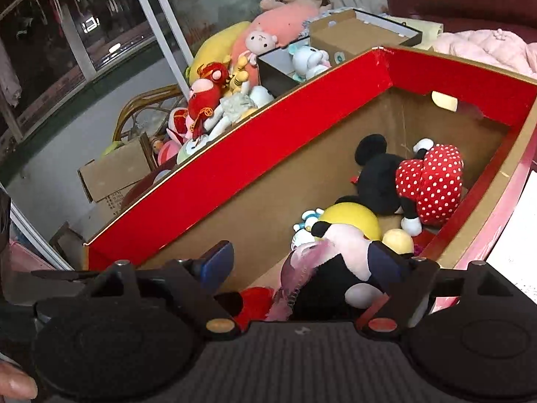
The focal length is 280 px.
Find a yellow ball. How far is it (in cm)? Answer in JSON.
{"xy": [357, 215], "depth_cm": 37.9}
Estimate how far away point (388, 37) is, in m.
0.806
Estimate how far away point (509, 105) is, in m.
0.264
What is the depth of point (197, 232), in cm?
34.0
